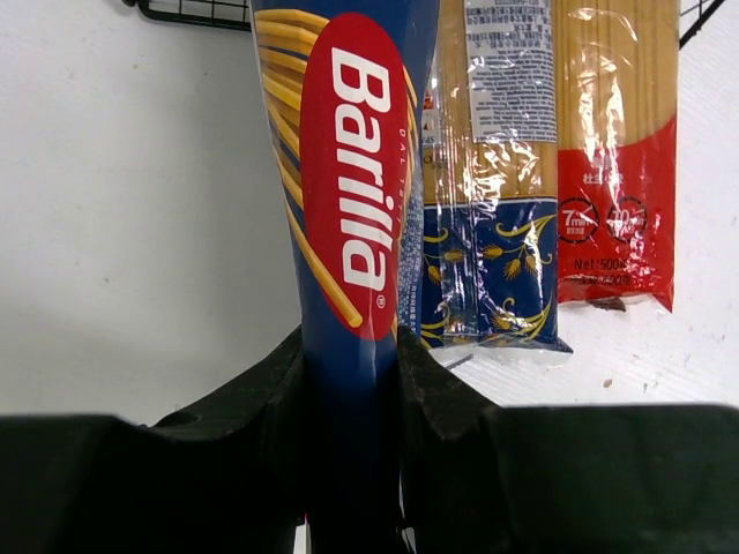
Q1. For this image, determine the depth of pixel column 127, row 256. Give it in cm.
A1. 19.1 cm

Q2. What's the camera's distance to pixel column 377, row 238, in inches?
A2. 4.1 in

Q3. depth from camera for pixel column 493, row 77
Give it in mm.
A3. 184 mm

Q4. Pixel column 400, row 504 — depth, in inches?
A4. 4.3 in

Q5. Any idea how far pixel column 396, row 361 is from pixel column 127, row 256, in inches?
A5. 5.5 in

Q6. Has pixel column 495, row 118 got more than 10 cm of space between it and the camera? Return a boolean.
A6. True

